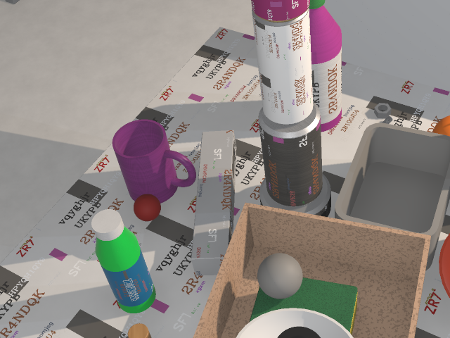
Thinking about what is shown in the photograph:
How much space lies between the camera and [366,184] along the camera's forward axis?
86.5 centimetres

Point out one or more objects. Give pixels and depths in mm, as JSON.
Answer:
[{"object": "ball", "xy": [280, 276], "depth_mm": 696}, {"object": "box", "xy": [214, 201], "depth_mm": 835}]

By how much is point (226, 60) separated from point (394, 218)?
37.9cm

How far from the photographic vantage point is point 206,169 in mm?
872

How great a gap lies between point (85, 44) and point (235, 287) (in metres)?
1.578

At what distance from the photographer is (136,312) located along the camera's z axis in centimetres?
78.5

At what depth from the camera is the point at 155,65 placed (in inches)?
81.98

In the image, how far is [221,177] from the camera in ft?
2.821

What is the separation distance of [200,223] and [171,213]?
0.240 ft

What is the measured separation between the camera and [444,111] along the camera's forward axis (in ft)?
3.069

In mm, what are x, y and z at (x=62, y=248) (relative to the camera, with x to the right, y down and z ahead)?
(-199, 97, 861)

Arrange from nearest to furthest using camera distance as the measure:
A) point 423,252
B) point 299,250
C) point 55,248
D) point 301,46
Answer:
point 301,46 → point 423,252 → point 299,250 → point 55,248

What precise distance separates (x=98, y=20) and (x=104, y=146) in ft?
1.922

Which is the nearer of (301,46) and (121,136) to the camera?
(301,46)

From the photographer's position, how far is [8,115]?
2.015m

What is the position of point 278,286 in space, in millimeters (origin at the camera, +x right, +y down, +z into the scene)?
(53, 117, 697)

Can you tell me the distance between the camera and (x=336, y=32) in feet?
2.766

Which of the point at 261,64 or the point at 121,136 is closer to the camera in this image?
the point at 261,64
